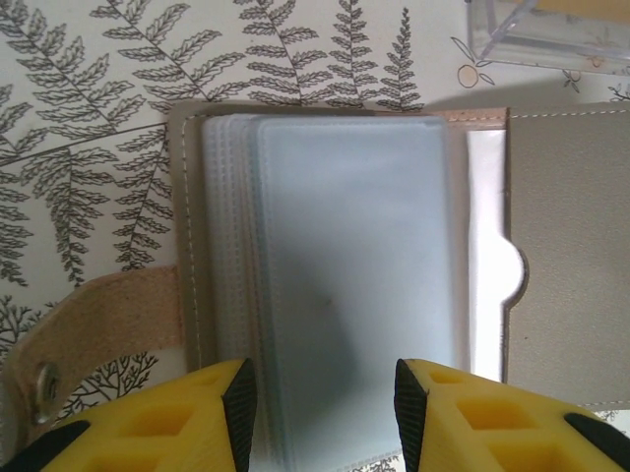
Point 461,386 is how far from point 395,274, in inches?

Approximately 1.5in

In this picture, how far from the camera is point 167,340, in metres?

Approximately 0.100m

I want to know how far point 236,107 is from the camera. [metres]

Approximately 0.104m

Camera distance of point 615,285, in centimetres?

Approximately 13.0cm

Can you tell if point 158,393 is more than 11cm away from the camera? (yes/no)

No

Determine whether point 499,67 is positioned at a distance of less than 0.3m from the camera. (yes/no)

Yes

